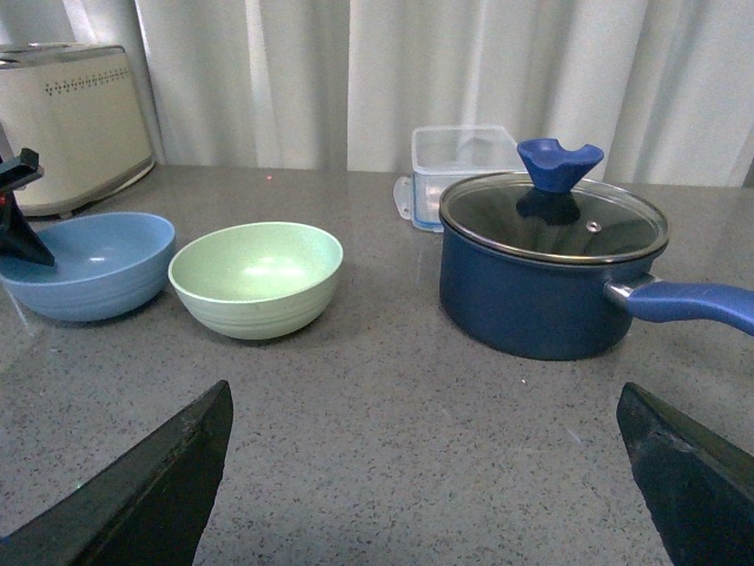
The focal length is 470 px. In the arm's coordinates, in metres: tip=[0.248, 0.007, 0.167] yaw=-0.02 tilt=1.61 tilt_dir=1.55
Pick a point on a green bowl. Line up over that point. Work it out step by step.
Green bowl: at (256, 277)
Going straight down, the gripper lands: below the image
Offset right in the image ≈ -0.120 m
Offset up in the image ≈ 0.296 m
Image right, in the arm's axes = (cos(yaw), sin(yaw)) = (cos(-0.02), sin(-0.02)) = (1.000, -0.020)
Image up, in the arm's axes = (-sin(yaw), cos(yaw)) = (0.020, 1.000)
Move = offset right * image right + offset up * image up = -0.120 * (1.000, -0.020) + 0.296 * (0.020, 1.000) = (-0.114, 0.298) m
Goal = tip + move = (0.248, 0.007) + (-0.114, 0.298) = (0.134, 0.305) m
Length of the move = sqrt((-0.114)^2 + 0.298^2) = 0.319 m
Lined up to begin with (within 0.02 m)? 0.319 >= 0.02, so no
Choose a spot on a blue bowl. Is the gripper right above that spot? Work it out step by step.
Blue bowl: at (88, 265)
Going straight down, the gripper lands: below the image
Offset right in the image ≈ -0.278 m
Offset up in the image ≈ 0.309 m
Image right, in the arm's axes = (cos(yaw), sin(yaw)) = (cos(-0.02), sin(-0.02)) = (1.000, -0.020)
Image up, in the arm's axes = (-sin(yaw), cos(yaw)) = (0.020, 1.000)
Move = offset right * image right + offset up * image up = -0.278 * (1.000, -0.020) + 0.309 * (0.020, 1.000) = (-0.272, 0.315) m
Goal = tip + move = (0.248, 0.007) + (-0.272, 0.315) = (-0.024, 0.322) m
Length of the move = sqrt((-0.272)^2 + 0.315^2) = 0.416 m
Lined up (within 0.02 m)? 0.416 >= 0.02, so no
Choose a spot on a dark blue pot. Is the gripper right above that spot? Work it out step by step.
Dark blue pot: at (548, 277)
Going straight down, the gripper lands: below the image
Offset right in the image ≈ 0.098 m
Offset up in the image ≈ 0.190 m
Image right, in the arm's axes = (cos(yaw), sin(yaw)) = (cos(-0.02), sin(-0.02)) = (1.000, -0.020)
Image up, in the arm's axes = (-sin(yaw), cos(yaw)) = (0.020, 1.000)
Move = offset right * image right + offset up * image up = 0.098 * (1.000, -0.020) + 0.190 * (0.020, 1.000) = (0.102, 0.188) m
Goal = tip + move = (0.248, 0.007) + (0.102, 0.188) = (0.350, 0.195) m
Length of the move = sqrt(0.102^2 + 0.188^2) = 0.214 m
Lined up (within 0.02 m)? 0.214 >= 0.02, so no
